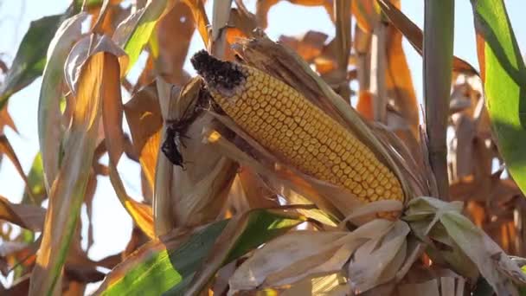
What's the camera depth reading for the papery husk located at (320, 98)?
97.3 centimetres.
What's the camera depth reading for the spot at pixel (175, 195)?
99.6 centimetres.
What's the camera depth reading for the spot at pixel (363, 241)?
91.9 centimetres.
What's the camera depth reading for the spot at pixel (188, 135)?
97.1 centimetres.
